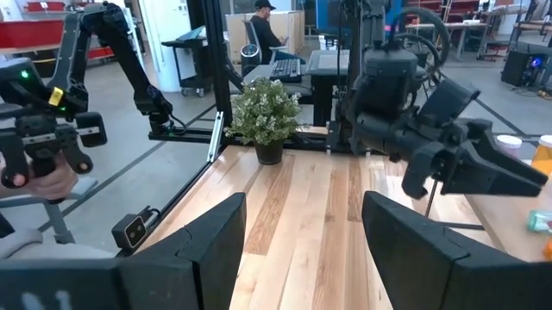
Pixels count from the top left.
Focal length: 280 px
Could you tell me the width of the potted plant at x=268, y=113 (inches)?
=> 6.5 inches
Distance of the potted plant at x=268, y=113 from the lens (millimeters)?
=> 643 millimeters
